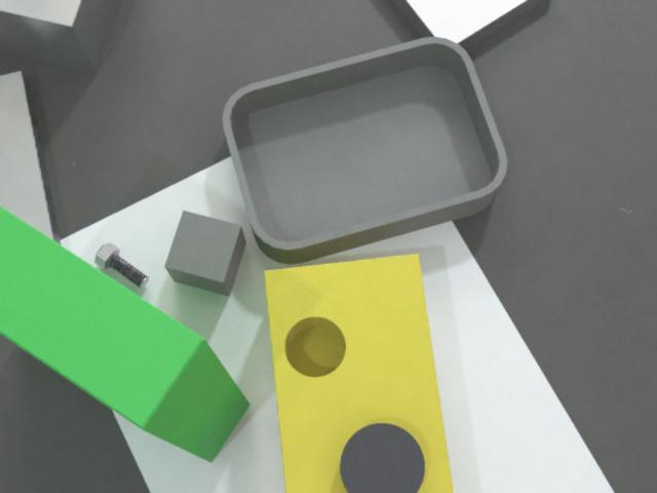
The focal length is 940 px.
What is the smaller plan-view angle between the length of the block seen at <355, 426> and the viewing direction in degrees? 6°
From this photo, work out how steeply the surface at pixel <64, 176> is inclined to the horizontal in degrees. 0°
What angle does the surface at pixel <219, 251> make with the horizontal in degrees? 0°
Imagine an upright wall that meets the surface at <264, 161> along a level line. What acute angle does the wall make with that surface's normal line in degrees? 0°
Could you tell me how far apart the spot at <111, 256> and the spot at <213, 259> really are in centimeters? 6.4 centimetres
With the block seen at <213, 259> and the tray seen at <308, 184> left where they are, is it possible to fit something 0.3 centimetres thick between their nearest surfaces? Yep
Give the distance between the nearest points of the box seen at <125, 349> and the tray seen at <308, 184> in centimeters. 7.4 centimetres
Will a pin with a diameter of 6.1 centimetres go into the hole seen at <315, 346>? Nope
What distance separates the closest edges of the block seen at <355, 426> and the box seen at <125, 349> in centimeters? 1.7 centimetres
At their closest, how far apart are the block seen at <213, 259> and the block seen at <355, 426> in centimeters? 2.3 centimetres
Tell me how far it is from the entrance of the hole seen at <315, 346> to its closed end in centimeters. 2.6 centimetres
